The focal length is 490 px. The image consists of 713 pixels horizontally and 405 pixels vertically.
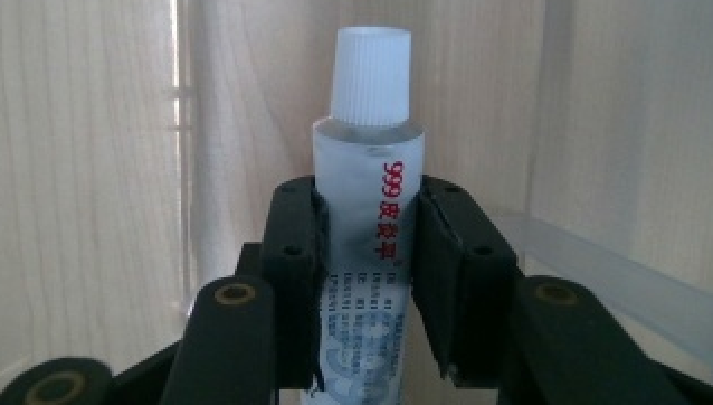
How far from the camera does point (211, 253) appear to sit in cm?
13.2

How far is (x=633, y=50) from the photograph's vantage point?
0.139 meters

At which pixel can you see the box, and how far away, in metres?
[626,283], 0.153 metres

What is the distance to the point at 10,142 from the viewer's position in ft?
0.386

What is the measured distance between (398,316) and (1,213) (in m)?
0.107

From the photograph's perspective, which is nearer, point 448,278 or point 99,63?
point 448,278

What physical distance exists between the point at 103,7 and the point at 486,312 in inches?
4.43

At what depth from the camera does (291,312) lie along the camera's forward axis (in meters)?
0.077

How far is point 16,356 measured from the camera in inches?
5.07

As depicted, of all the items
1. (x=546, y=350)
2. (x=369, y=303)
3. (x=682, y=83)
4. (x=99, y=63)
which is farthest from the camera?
(x=682, y=83)

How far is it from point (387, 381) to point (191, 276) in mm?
64

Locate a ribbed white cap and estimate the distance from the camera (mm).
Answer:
[372, 74], 89 mm

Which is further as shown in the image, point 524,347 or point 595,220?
point 595,220

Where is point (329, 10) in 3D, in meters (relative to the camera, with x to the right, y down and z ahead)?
(-0.007, -0.050, 0.124)

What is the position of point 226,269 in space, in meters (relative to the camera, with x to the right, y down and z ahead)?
(-0.037, 0.019, 0.134)

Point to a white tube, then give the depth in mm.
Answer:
(367, 258), 94 mm

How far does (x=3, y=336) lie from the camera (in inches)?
5.01

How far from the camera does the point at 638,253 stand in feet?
0.500

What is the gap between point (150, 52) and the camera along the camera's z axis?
119mm
